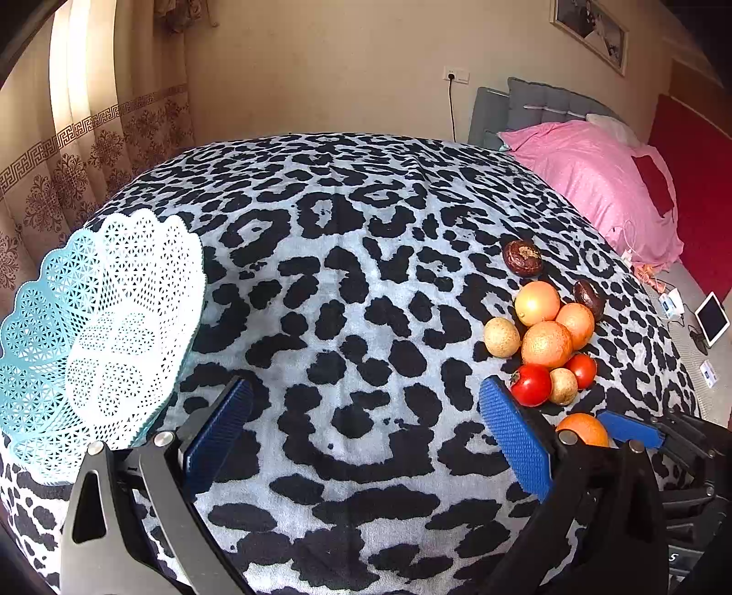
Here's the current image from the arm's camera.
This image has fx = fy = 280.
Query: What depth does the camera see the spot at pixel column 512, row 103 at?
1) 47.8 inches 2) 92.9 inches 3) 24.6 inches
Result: 1)
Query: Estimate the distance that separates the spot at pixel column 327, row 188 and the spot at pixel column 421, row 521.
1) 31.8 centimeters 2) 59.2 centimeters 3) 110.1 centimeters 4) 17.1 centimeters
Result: 1)
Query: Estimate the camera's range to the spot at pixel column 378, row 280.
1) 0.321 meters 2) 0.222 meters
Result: 2)
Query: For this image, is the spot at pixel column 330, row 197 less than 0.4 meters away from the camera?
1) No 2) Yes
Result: 2)
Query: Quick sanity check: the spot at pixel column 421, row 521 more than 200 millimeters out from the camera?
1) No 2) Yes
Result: 1)
